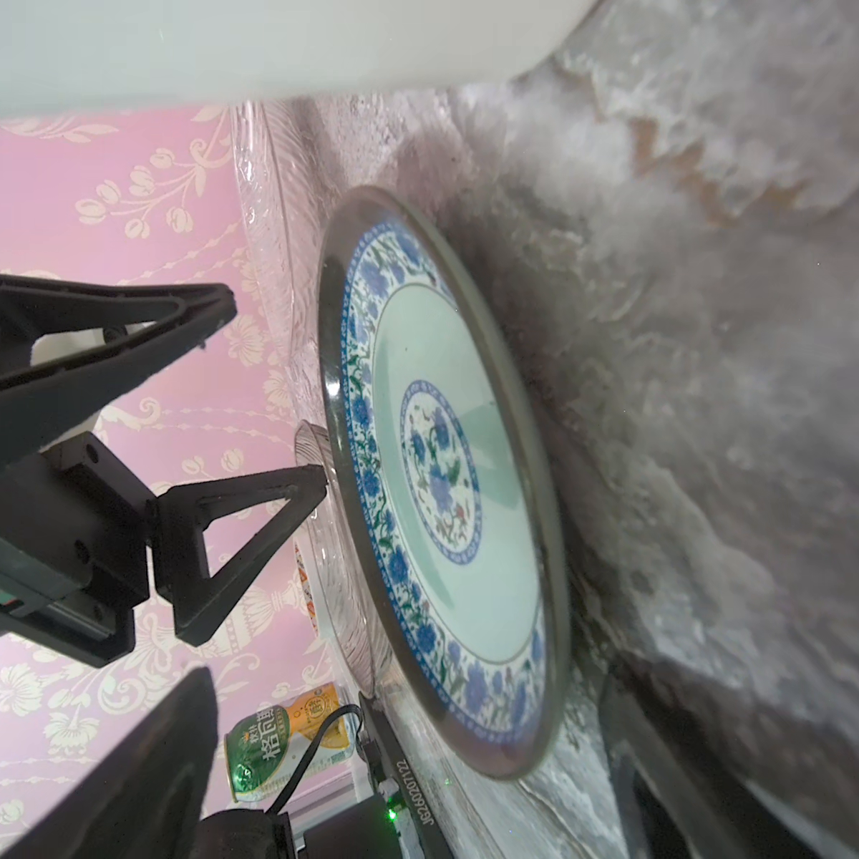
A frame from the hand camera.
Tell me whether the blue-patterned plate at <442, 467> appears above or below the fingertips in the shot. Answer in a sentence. In the shot, the blue-patterned plate at <442, 467> is above the fingertips.
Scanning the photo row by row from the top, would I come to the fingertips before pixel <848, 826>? Yes.
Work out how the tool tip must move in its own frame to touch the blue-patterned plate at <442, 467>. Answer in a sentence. I can touch the blue-patterned plate at <442, 467> with my fingertips by moving 0.013 m to the right, 0.010 m up and 0.062 m forward.
